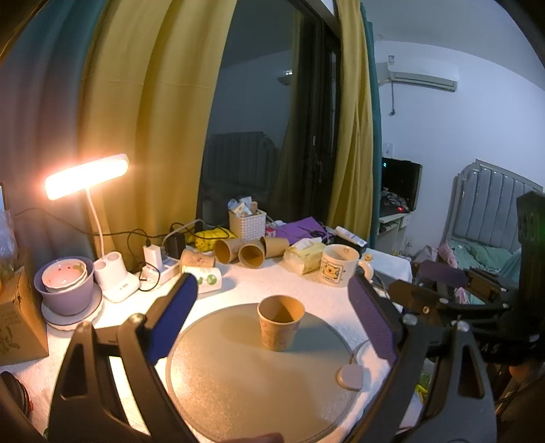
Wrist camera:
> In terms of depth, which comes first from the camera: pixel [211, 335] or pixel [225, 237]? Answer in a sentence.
The nearer one is pixel [211, 335].
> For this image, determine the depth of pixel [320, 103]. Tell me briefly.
Around 45.0 inches.
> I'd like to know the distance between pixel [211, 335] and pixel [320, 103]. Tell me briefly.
Around 51.9 inches.
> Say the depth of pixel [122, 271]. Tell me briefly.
Maybe 16.2 inches.
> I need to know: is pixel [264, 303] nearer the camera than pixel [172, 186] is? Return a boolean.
True
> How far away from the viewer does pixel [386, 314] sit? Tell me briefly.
2.9 inches, roughly.
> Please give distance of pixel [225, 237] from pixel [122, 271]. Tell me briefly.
Estimated: 12.4 inches.
